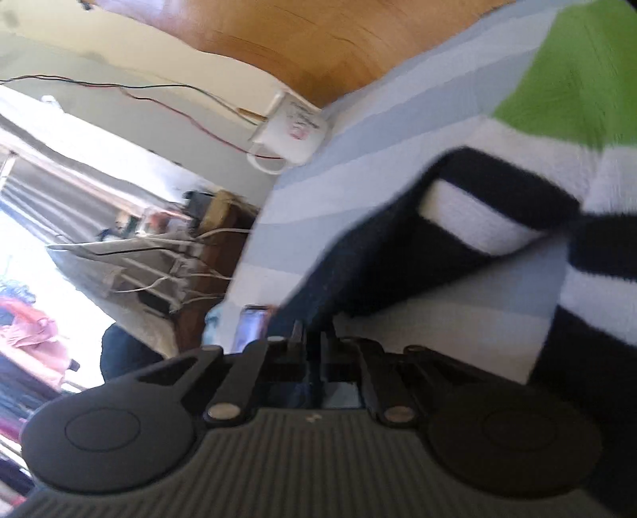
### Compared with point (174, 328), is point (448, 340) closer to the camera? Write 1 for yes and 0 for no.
1

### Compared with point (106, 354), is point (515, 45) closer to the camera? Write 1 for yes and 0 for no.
1

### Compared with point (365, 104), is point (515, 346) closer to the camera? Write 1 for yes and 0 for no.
1

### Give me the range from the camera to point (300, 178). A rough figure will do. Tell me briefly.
It's 0.37 meters away.

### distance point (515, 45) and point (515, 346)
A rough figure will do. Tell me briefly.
Roughly 0.20 meters.

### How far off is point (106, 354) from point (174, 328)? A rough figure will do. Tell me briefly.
Just about 0.24 meters.

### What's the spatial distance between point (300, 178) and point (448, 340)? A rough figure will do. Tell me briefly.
About 0.30 meters.

